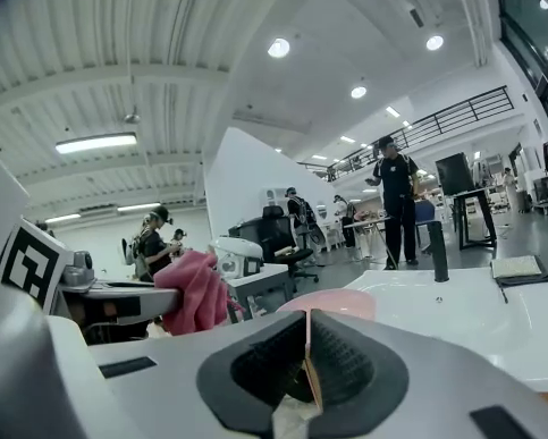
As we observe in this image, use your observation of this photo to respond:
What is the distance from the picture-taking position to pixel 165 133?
98.31 inches

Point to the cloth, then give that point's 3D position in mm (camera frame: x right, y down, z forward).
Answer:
[196,289], at (-94, 82, 193)

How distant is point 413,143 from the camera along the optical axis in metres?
3.995

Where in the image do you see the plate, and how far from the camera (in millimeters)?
[331,302], 440 millimeters

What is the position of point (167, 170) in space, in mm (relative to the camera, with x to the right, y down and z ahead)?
(-2467, -1110, 3718)

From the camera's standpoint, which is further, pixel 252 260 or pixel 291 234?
pixel 291 234

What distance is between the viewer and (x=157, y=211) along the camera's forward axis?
181.4 cm

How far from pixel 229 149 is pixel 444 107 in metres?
5.878

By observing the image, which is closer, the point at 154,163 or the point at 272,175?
the point at 154,163

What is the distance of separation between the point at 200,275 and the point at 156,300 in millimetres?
58

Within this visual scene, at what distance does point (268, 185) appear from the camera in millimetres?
3936

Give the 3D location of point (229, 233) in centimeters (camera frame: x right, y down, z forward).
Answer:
(-77.8, 23.4, 303.0)

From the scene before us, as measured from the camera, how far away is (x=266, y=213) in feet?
8.306

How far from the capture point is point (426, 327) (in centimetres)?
25.9

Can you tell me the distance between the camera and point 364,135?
5128 millimetres

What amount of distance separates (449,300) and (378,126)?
640.7 cm

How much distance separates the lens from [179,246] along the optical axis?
6.613 feet

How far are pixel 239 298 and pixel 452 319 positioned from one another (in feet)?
3.518

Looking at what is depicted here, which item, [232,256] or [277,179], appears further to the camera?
[277,179]
